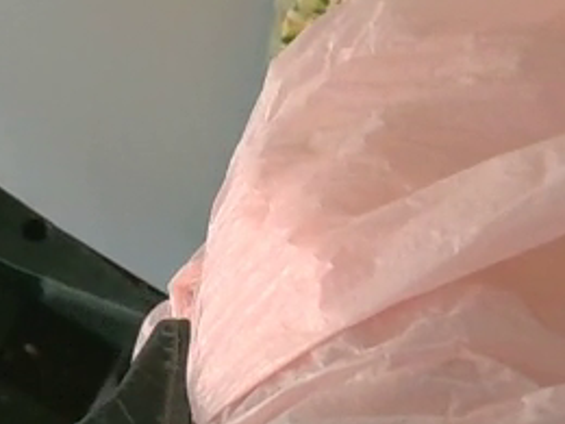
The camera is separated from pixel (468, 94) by 0.14 metres.
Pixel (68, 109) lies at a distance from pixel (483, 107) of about 0.63 metres.
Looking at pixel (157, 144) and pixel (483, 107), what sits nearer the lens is pixel (483, 107).
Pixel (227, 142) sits 0.79 metres from the camera.
